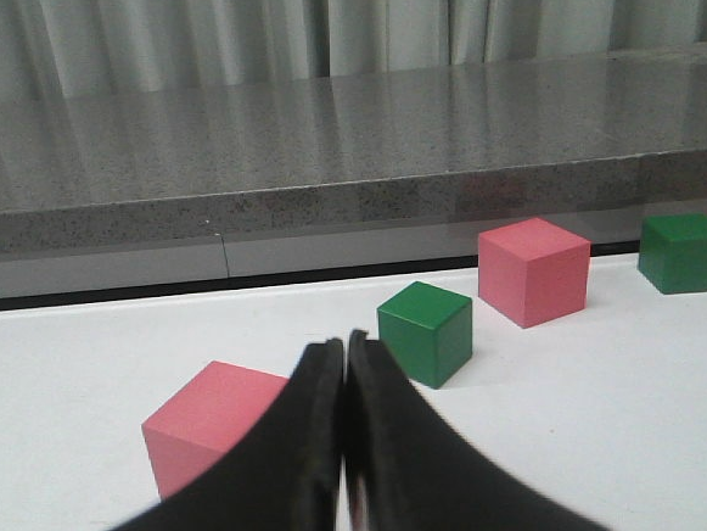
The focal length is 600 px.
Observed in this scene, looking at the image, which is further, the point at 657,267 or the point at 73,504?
the point at 657,267

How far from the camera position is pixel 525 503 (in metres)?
0.061

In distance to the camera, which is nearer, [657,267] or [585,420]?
[585,420]

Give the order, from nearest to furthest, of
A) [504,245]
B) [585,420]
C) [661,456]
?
1. [661,456]
2. [585,420]
3. [504,245]

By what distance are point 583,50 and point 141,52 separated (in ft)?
2.596

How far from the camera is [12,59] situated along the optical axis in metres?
1.013

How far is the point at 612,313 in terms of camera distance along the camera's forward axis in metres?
0.468

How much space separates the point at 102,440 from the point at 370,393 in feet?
1.158

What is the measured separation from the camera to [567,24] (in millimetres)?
1102

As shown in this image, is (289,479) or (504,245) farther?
(504,245)

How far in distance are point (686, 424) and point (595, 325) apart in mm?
107

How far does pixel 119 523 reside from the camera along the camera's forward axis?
1.087 ft

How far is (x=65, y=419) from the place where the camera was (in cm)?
40.9

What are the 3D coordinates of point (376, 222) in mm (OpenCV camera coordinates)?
(20, -38, 524)

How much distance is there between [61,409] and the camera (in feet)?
1.374

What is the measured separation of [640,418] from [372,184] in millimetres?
261

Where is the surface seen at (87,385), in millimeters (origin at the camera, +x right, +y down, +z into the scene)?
(-194, 87, 440)

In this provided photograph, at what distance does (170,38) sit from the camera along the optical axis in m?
1.016

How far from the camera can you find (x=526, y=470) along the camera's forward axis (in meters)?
0.341

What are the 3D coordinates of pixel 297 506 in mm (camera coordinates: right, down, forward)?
(-6, 24, 61)

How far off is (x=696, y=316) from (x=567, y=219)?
12.6cm

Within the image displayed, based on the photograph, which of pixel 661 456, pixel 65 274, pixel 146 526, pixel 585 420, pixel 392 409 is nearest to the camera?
pixel 146 526

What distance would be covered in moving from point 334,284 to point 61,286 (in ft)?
0.800
